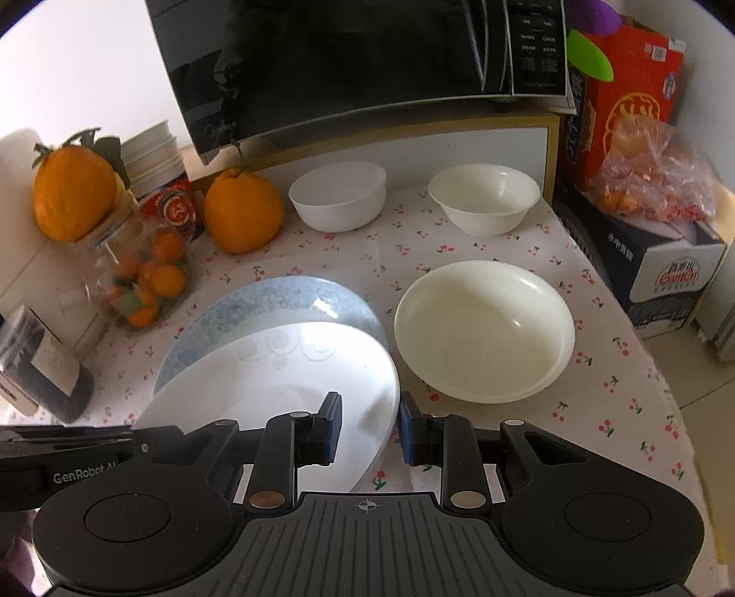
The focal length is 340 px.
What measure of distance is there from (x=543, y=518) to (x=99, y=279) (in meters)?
0.400

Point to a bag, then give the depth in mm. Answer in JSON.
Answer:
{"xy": [642, 193], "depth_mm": 393}

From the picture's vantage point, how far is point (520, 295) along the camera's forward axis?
8.97 inches

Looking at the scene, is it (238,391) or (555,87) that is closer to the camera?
(238,391)

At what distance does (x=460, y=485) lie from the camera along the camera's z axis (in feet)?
0.202

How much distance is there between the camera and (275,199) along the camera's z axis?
1.204ft

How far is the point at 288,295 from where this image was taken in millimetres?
272

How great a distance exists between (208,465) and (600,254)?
0.642m

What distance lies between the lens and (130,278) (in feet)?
0.993

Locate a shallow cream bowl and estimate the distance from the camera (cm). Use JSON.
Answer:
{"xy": [484, 331], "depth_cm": 25.0}

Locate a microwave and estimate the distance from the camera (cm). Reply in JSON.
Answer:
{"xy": [367, 60], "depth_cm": 28.3}

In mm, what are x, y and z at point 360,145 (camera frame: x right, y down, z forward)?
(-10, -216, 395)

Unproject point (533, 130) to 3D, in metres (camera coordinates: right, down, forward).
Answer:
(0.223, -0.254, 0.377)

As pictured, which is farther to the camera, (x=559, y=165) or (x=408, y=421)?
(x=559, y=165)

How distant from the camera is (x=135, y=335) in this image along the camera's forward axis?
32.0 centimetres

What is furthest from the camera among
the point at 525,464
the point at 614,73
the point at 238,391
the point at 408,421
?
the point at 614,73

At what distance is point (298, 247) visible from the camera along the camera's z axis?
0.371 m

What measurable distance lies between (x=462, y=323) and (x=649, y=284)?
0.432 metres

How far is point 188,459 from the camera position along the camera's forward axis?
69 millimetres
